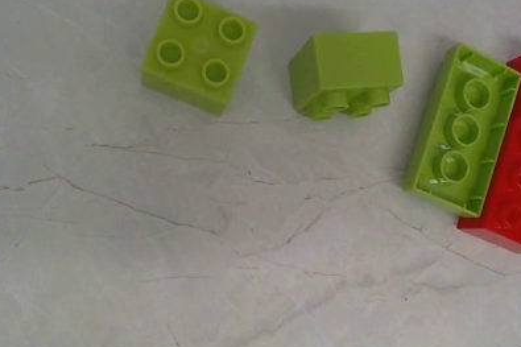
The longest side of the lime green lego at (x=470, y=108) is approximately 6.2 centimeters.
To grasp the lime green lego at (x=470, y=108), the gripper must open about 3.3 centimeters.
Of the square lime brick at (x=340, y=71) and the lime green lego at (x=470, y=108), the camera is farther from the lime green lego.
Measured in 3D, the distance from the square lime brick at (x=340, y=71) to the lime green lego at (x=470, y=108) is 6.6 centimeters.
